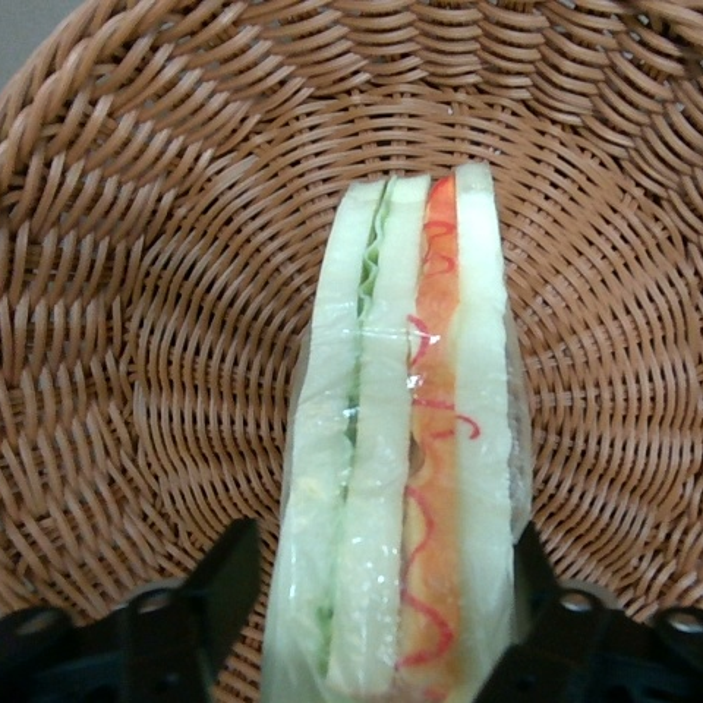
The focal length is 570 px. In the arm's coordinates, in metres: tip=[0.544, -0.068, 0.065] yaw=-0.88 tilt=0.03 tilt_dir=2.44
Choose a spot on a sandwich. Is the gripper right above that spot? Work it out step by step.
Sandwich: at (403, 412)
Going straight down, the gripper lands at: (386, 541)
Offset right in the image ≈ 0.009 m
Offset up in the image ≈ 0.047 m
Image right, in the arm's axes = (cos(yaw), sin(yaw)) = (cos(-0.88), sin(-0.88)) = (0.637, -0.771)
Image up, in the arm's axes = (-sin(yaw), cos(yaw)) = (0.771, 0.637)
Move = offset right · image right + offset up · image up = 0.009 · (0.637, -0.771) + 0.047 · (0.771, 0.637) = (0.042, 0.023) m
New position = tip + move = (0.544, -0.068) + (0.042, 0.023) = (0.586, -0.045) m
Distance to move = √(0.042² + 0.023²) = 0.048 m
Lined up (within 0.02 m)? 0.048 ≥ 0.02, so no
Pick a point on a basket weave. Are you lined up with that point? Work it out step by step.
Basket weave: at (148, 293)
Going straight down, the gripper lands at: (386, 541)
Offset right in the image ≈ -0.090 m
Offset up in the image ≈ 0.070 m
Image right, in the arm's axes = (cos(yaw), sin(yaw)) = (cos(-0.88), sin(-0.88)) = (0.637, -0.771)
Image up, in the arm's axes = (-sin(yaw), cos(yaw)) = (0.771, 0.637)
Move = offset right · image right + offset up · image up = -0.090 · (0.637, -0.771) + 0.070 · (0.771, 0.637) = (-0.003, 0.114) m
New position = tip + move = (0.544, -0.068) + (-0.003, 0.114) = (0.541, 0.046) m
Distance to move = √((-0.003)² + 0.114²) = 0.114 m
Lined up (within 0.02 m)? 0.114 ≥ 0.02, so no
